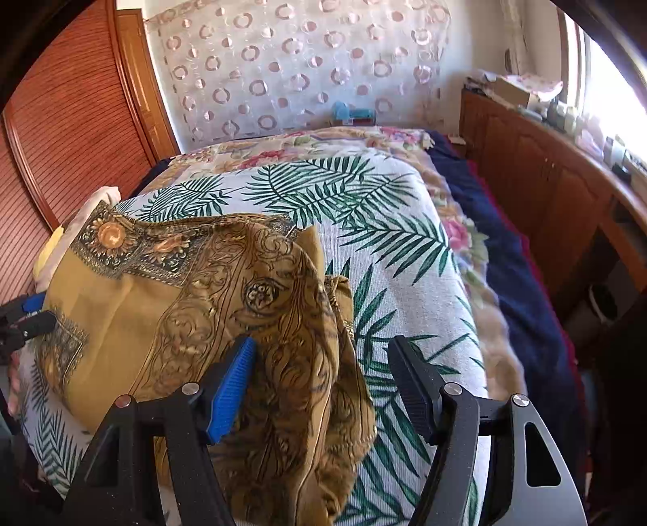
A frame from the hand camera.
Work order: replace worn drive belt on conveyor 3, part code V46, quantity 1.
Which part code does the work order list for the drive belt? The work order lists part code V46.
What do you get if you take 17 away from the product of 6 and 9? Thirty-seven (54 minus 17)
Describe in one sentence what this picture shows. A robot's gripper arms reach toward an ornate gold-brown cloth lying on layered bedding in a bedroom with wooden furniture along the sides.
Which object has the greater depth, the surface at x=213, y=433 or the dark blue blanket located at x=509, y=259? dark blue blanket located at x=509, y=259
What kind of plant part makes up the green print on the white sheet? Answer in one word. Leaves
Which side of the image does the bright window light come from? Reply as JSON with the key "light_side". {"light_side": "right"}
